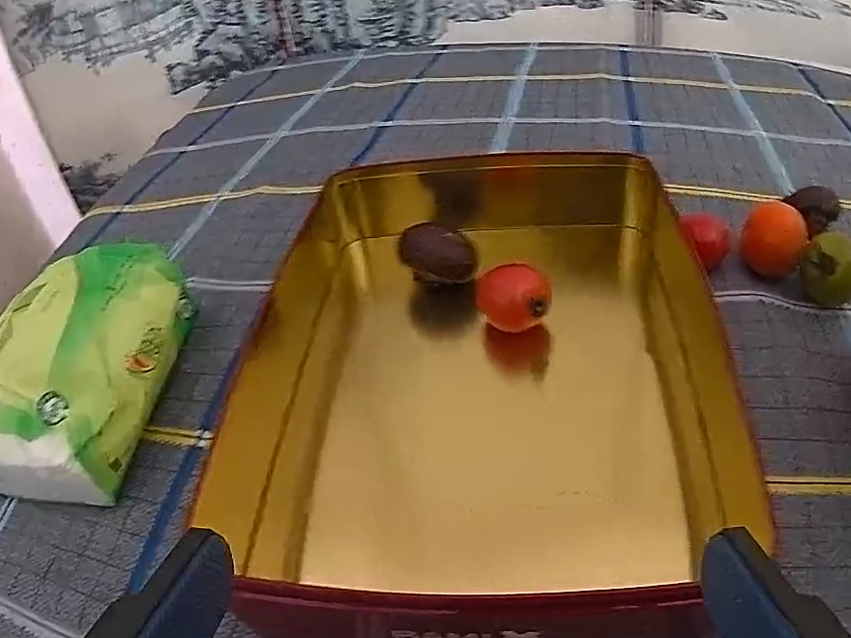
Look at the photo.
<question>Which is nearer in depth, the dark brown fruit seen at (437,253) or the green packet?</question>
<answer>green packet</answer>
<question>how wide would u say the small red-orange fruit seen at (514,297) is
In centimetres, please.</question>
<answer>3.4</answer>
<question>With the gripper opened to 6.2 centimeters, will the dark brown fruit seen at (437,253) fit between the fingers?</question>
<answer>Yes</answer>
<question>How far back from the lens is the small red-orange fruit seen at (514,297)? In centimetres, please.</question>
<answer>25.8</answer>
